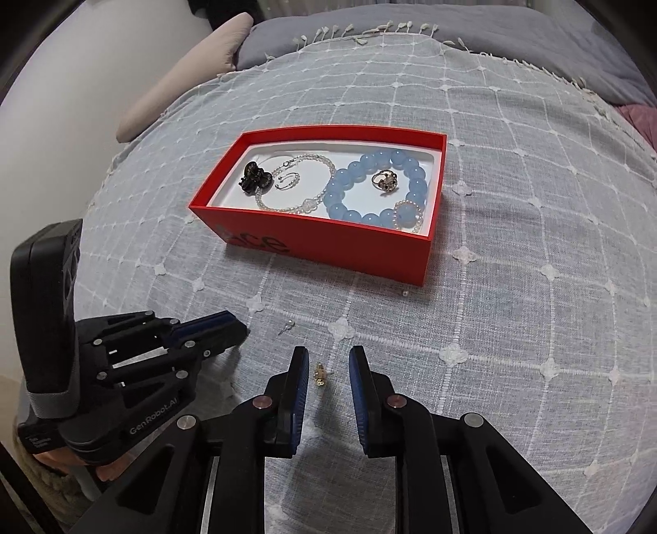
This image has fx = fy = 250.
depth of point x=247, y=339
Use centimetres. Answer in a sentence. The distance between the lens and point x=247, y=339 is 18.0 cm.
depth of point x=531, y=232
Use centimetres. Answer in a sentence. The distance between the lens and point x=531, y=232 is 14.9 cm.
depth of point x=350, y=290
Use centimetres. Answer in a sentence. The distance between the lens and point x=350, y=290 is 17.3 cm.
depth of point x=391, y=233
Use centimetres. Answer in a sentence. The distance between the lens and point x=391, y=233 is 11.7 cm.
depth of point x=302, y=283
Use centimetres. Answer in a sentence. The distance between the lens and point x=302, y=283 is 18.6 cm.
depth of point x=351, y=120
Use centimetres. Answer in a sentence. The distance between the lens and point x=351, y=120 is 24.9 cm.
